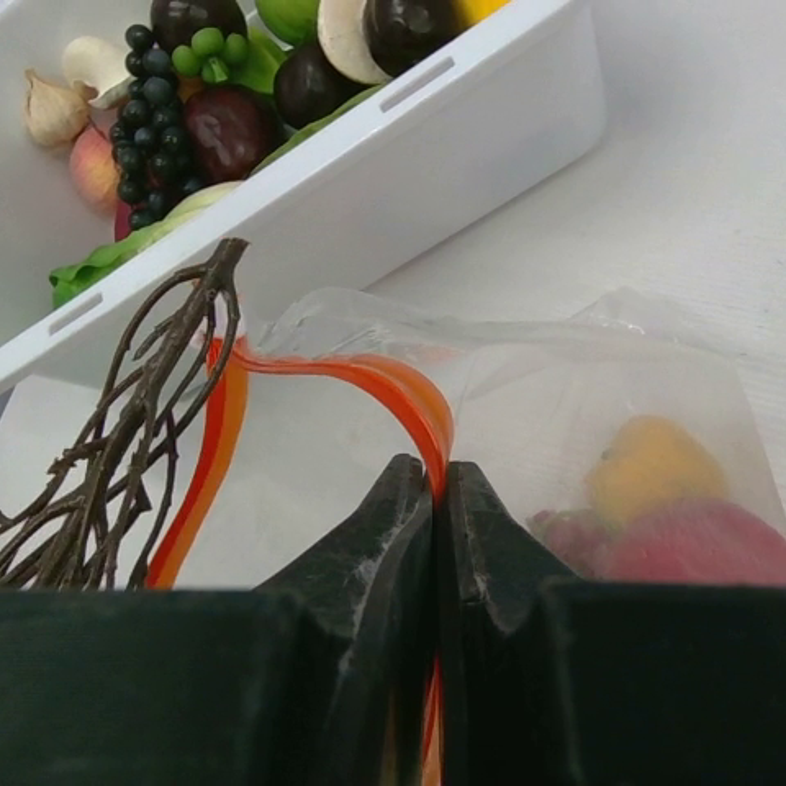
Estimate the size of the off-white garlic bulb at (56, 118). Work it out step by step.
Physical size ≈ 4.9 cm
Edge pixels: (55, 151), (58, 84)
Apparent size = √((58 - 55)² + (151 - 84)²) = 67 px
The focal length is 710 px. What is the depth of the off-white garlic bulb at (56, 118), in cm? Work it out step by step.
Distance = focal length · physical size / apparent size = 710 · 4.9 / 67 = 51.9 cm
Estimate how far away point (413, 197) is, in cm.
39.1
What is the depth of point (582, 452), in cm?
37.1
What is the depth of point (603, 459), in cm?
36.4
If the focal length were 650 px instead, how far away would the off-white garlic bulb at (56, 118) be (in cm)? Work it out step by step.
Distance = focal length · physical size / apparent size = 650 · 4.9 / 67 = 47.5 cm
